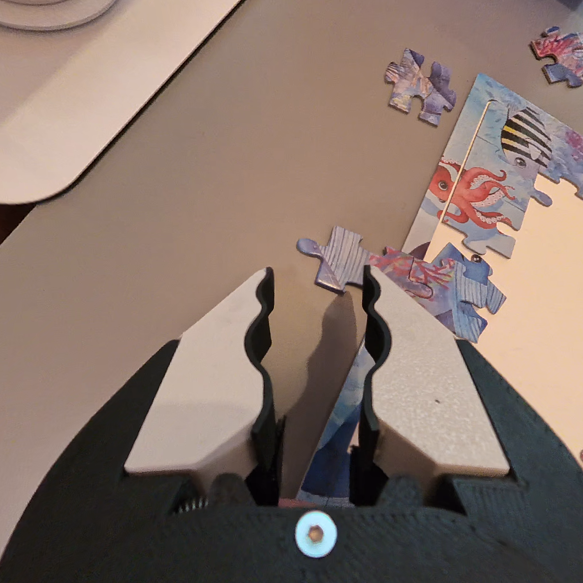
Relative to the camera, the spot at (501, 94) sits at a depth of 21.7 centimetres.
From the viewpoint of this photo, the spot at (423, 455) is 6.0 centimetres away.
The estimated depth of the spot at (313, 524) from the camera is 5.0 centimetres.
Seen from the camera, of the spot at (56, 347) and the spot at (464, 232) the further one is the spot at (464, 232).
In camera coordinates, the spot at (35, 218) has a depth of 16.1 centimetres.
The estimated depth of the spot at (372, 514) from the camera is 4.9 centimetres.
